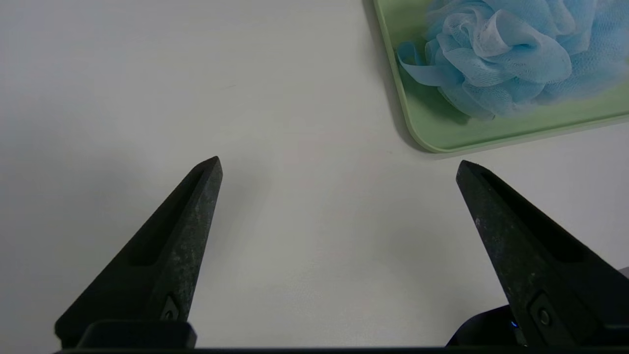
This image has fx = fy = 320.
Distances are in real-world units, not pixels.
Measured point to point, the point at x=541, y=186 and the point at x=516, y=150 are 1.6 inches apart.
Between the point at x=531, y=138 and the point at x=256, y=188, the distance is 10.7 inches.
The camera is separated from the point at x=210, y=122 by 10.4 inches.
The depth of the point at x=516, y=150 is 12.0 inches.
